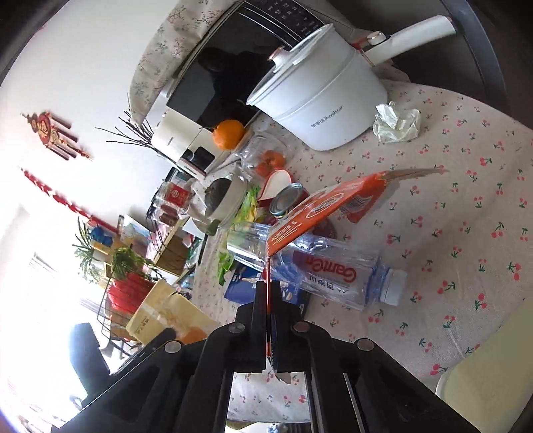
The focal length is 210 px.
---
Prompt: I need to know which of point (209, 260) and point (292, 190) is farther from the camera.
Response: point (209, 260)

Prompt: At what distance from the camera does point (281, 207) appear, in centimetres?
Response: 26.3

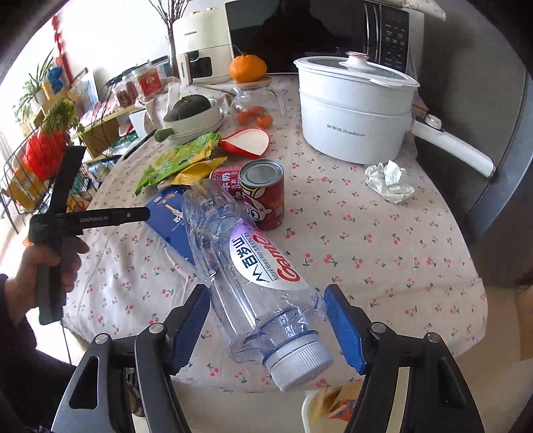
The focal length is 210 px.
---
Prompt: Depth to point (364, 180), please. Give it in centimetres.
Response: 31.7

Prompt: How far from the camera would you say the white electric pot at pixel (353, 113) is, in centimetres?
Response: 25.2

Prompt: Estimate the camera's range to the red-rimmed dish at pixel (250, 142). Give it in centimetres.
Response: 40.4

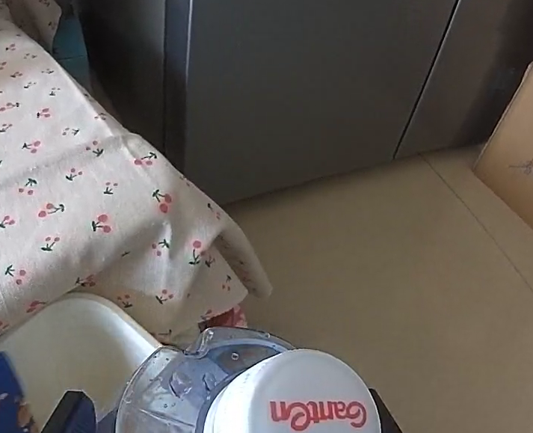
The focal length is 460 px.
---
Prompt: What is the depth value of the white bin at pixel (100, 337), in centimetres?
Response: 30.6

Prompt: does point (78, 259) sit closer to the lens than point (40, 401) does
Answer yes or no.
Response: Yes.

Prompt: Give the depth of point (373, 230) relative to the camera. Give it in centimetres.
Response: 74.6

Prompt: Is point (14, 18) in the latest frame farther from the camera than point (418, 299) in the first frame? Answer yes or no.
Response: Yes.

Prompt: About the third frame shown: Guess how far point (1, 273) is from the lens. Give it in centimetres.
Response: 23.8

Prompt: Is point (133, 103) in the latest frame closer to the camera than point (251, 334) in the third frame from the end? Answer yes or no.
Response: No.

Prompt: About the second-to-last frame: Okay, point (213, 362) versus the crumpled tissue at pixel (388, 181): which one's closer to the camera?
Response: point (213, 362)

